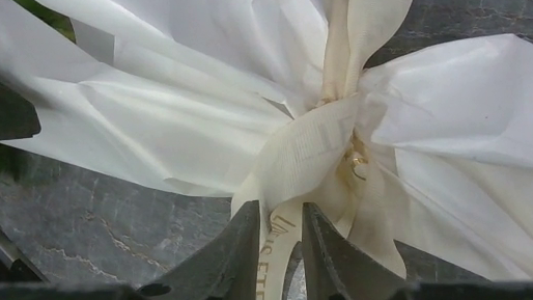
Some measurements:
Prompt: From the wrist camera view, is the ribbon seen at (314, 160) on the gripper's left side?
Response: no

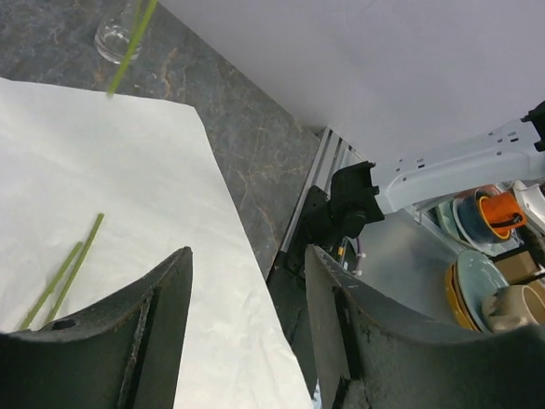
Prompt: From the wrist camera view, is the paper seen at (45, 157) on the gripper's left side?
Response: yes

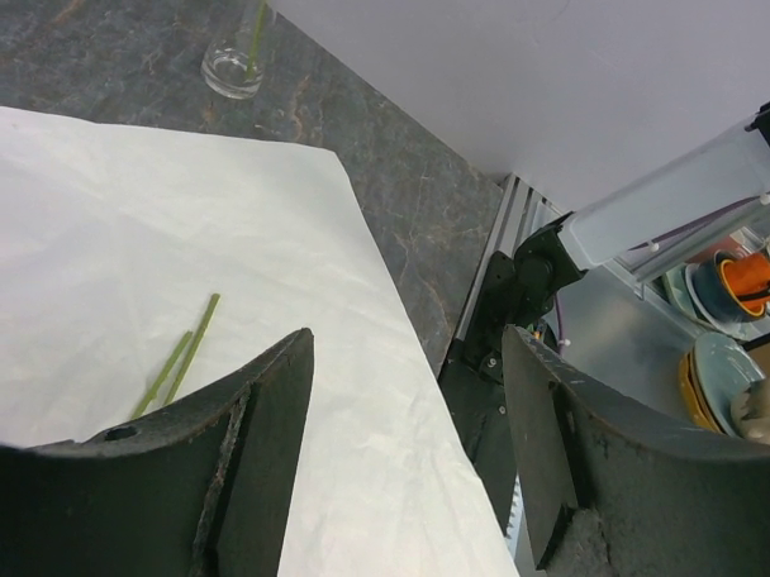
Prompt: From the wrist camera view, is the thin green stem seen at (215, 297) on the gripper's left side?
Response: yes

